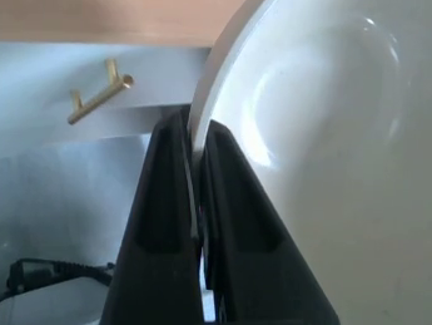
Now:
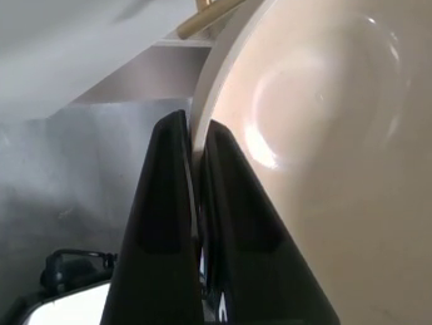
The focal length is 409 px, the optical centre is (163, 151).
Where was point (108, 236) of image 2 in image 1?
[69, 251]
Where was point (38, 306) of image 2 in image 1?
[1, 301]
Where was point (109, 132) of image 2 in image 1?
[70, 165]
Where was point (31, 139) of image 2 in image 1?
[5, 173]
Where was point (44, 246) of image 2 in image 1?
[15, 259]
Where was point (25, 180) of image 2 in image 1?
out of view
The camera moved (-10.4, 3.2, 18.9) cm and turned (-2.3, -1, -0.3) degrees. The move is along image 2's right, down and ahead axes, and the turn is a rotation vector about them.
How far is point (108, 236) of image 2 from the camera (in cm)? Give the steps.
Match in image 1: (69, 251)
Lens distortion: small
Corrected for the turn = (69, 251) rotated by (2.3, 1, 0.3) degrees = (77, 233)
Parallax in x = 77 - 108 = -31 px
Pixels from centre = 77 - 163 = -86 px
Depth = (focal length * move right - pixels from centre * move ahead) / parallax = (409 * (-10.4) - (-86) * 18.9) / (-31) = (-4253.6 - (-1625.4)) / (-31) = -2628.2 / (-31) = 84.8 cm
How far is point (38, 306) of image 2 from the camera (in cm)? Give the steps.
Match in image 1: (1, 301)
Lens distortion: small
Corrected for the turn = (1, 301) rotated by (2.3, 1, 0.3) degrees = (11, 281)
Parallax in x = 11 - 38 = -27 px
Pixels from centre = 11 - 163 = -152 px
Depth = (focal length * move right - pixels from centre * move ahead) / parallax = (409 * (-10.4) - (-152) * 18.9) / (-27) = (-4253.6 - (-2872.8)) / (-27) = -1380.8 / (-27) = 51.1 cm
